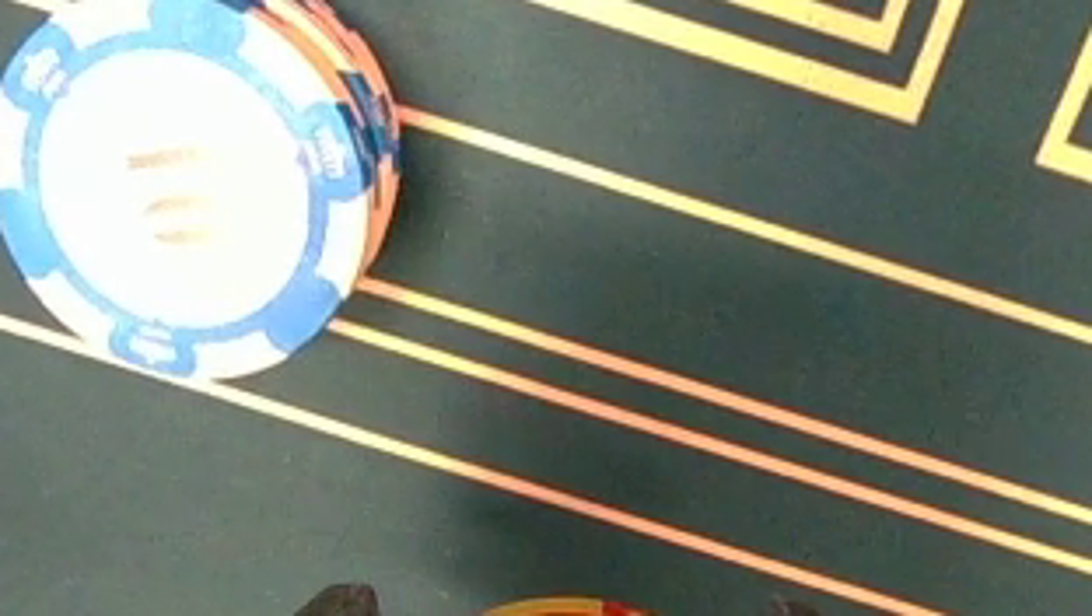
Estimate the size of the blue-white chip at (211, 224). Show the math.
Actual size ≈ 3.9 cm
Edges: (45, 26), (306, 337)
Size in the image = sqrt((306 - 45)^2 + (337 - 26)^2) = 406 px
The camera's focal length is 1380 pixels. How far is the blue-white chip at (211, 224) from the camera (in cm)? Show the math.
Depth = focal length * actual size / size in the image = 1380 * 3.9 / 406 = 13.3 cm
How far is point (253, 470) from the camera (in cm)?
17.2
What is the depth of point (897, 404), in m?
0.159
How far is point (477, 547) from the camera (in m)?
0.173
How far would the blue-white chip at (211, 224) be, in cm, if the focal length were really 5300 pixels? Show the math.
Depth = focal length * actual size / size in the image = 5300 * 3.9 / 406 = 50.9 cm
